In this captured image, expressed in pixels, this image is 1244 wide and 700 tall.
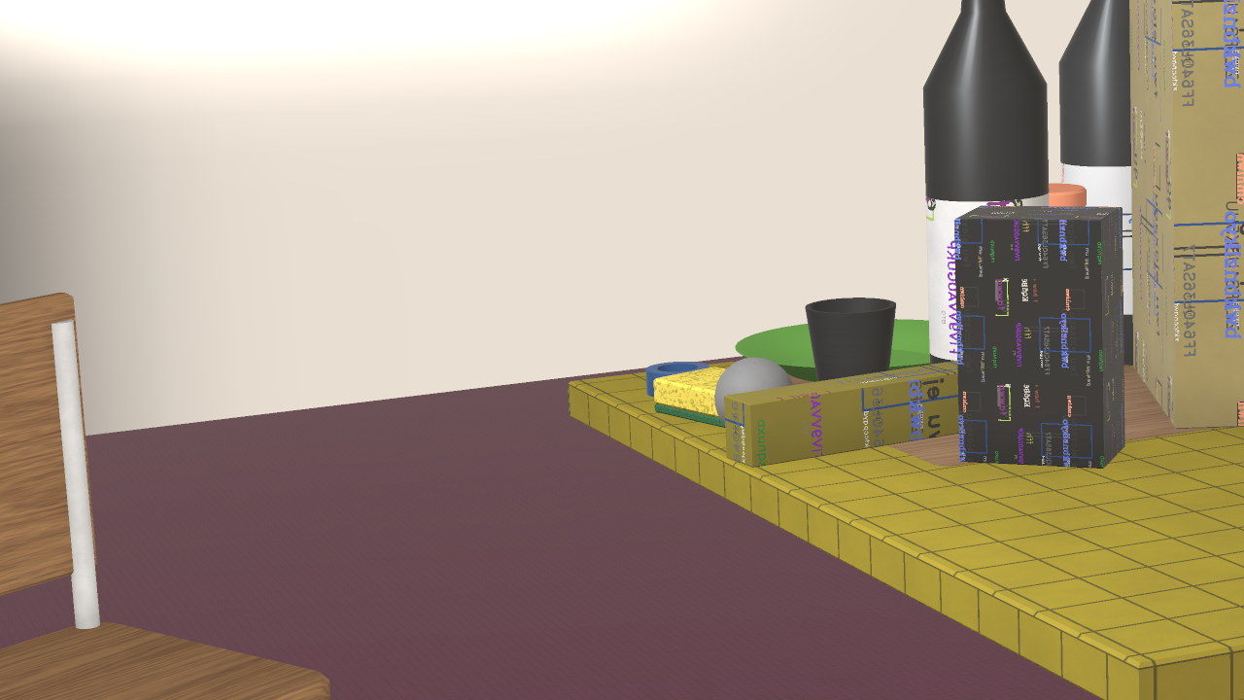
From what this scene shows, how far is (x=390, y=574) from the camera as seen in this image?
4.863 metres

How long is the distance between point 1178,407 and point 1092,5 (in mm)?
371

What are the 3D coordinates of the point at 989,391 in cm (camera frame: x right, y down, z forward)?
(24.2, 2.7, 168.3)

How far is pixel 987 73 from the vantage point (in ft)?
5.877

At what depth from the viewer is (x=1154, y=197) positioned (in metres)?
1.831

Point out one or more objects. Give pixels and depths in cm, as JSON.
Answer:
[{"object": "box", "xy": [1040, 334], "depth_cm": 166.3}]

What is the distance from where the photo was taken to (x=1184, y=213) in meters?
1.737

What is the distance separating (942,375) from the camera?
69.67 inches

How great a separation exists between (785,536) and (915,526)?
11.365ft

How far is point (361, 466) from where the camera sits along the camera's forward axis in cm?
576.7

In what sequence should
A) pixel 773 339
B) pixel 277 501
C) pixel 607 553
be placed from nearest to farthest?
pixel 773 339
pixel 607 553
pixel 277 501

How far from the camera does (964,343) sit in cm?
168.4

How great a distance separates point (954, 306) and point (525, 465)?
391.0cm

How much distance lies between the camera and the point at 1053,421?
5.479 feet

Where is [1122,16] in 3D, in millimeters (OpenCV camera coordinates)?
(382, -255, 1957)

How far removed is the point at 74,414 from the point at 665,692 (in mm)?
1436

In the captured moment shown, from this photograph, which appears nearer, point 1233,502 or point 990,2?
point 1233,502

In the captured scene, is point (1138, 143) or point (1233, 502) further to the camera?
point (1138, 143)
